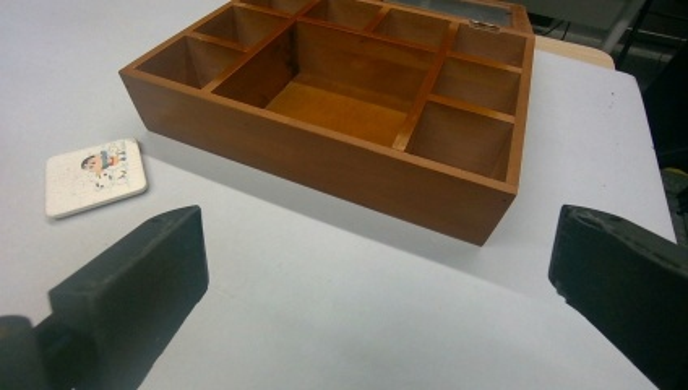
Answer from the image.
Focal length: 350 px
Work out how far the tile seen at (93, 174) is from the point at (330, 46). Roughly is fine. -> 20 cm
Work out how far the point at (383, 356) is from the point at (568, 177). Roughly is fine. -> 19 cm
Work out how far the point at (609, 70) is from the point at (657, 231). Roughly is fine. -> 22 cm
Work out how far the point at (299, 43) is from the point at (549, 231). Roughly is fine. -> 25 cm
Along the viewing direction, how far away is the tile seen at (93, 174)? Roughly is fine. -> 23 cm
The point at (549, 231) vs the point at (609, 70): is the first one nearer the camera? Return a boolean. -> true
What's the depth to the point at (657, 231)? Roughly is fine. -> 23 cm
